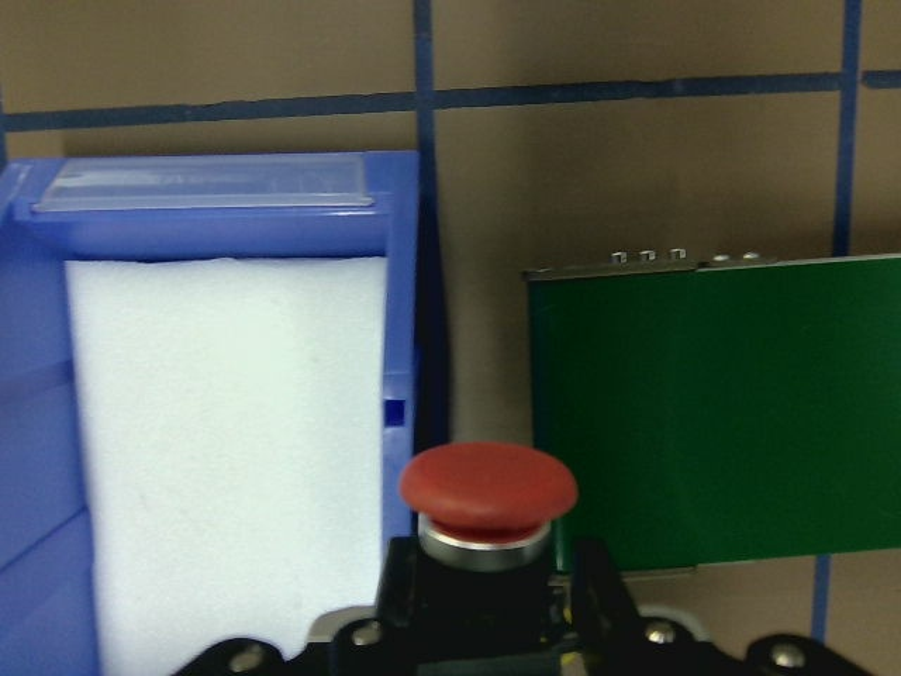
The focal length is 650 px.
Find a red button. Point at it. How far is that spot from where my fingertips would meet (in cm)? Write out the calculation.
Where the fingertips would meet: pixel (504, 574), depth ≈ 16.0 cm
Red button: pixel (483, 492), depth ≈ 15.0 cm
Ahead = object depth - fingertip depth = 15.0 - 16.0 = -1.0 cm
Right of the fingertips ≈ -0.6 cm
Down from the fingertips ≈ -2.3 cm
Distance = sqrt(ahead^2 + right^2 + down^2) = sqrt((-1.0)^2 + (-0.6)^2 + (-2.3)^2) = 2.6 cm
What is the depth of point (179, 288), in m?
0.352
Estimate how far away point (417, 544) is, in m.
0.152
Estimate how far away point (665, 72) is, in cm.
35.1
